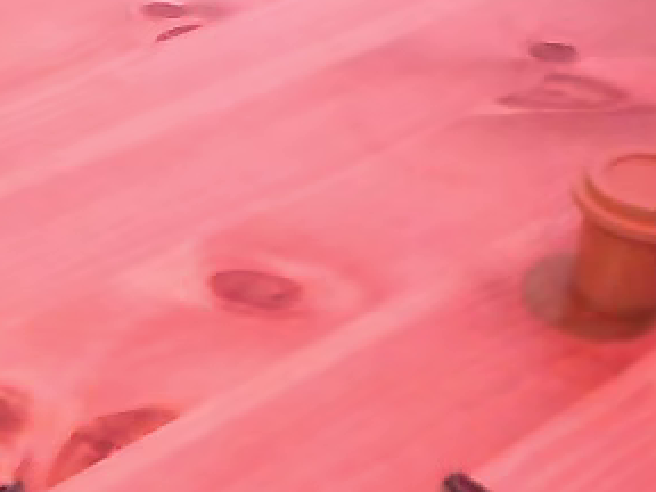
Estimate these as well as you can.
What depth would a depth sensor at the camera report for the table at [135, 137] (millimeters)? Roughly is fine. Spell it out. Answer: Two hundred ninety-seven millimetres
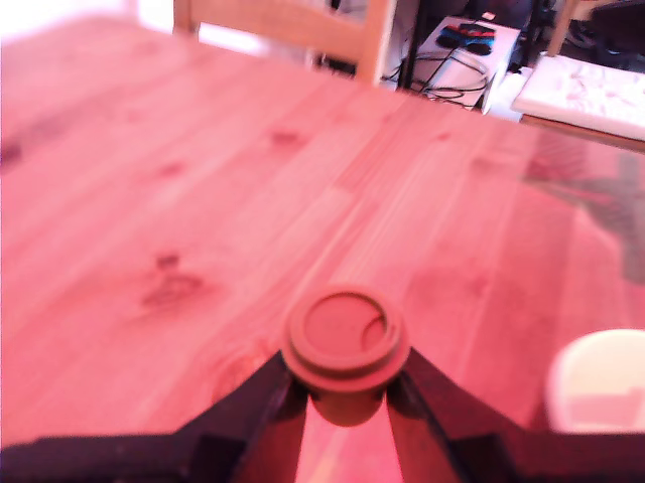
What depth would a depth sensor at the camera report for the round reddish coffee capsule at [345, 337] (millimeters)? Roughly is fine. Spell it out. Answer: One hundred millimetres
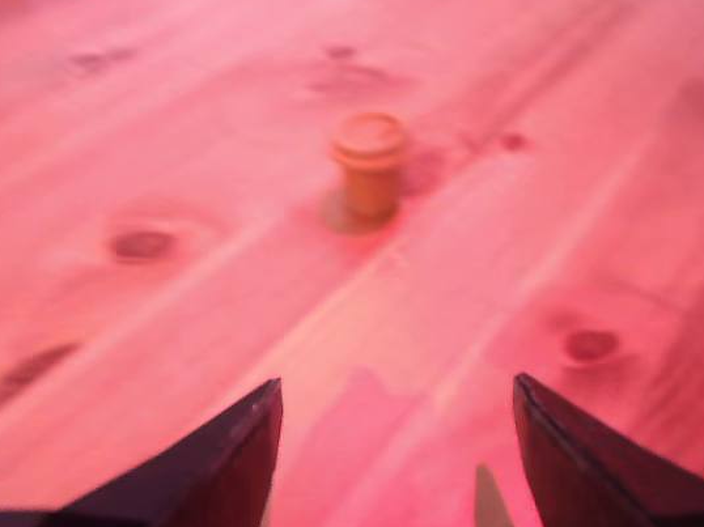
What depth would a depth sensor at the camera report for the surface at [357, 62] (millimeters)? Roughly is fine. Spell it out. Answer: Two hundred ninety-four millimetres
